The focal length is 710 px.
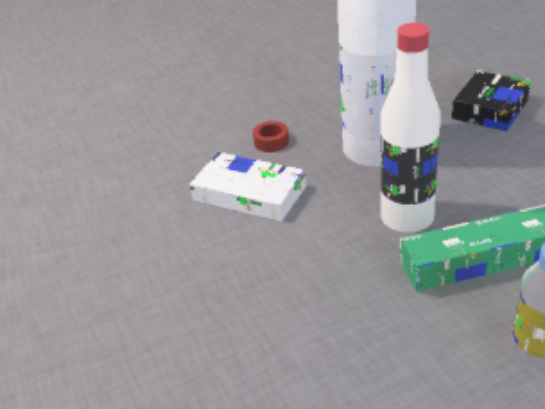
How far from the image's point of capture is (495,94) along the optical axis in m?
0.952

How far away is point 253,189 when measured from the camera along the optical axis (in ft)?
2.778

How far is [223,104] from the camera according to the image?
105.8 centimetres

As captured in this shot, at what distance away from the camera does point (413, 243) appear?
734 millimetres

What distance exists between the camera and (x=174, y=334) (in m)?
0.715

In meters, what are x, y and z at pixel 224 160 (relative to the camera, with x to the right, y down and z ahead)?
(-0.060, -0.056, 0.899)

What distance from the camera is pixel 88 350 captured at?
0.709 m

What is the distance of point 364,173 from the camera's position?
0.895 meters

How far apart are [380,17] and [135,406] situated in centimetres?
47.7

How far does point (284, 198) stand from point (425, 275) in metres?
0.195

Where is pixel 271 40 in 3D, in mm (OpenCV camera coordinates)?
(-2, -280, 1210)

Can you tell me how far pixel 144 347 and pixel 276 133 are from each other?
0.385 m

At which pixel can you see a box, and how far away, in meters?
[248, 185], 0.853 meters

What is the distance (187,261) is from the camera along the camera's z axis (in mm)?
798
